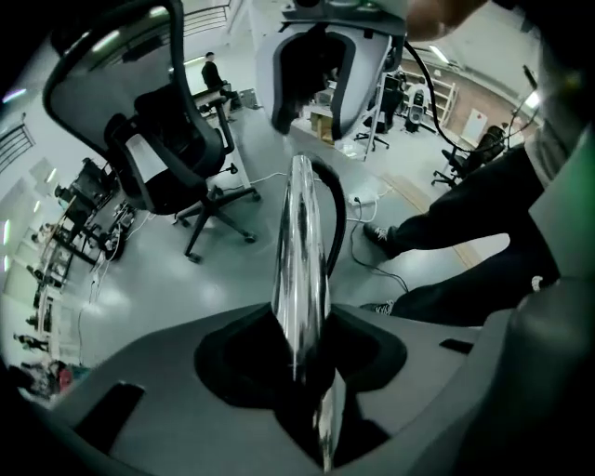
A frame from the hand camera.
the point at 274,191 depth estimate ... 1121 mm
the point at 202,290 depth from viewpoint ... 698 mm
farther object (the point at 197,310 | the point at 318,126) ... The point at 318,126
the point at 350,199 depth estimate ... 1002 mm
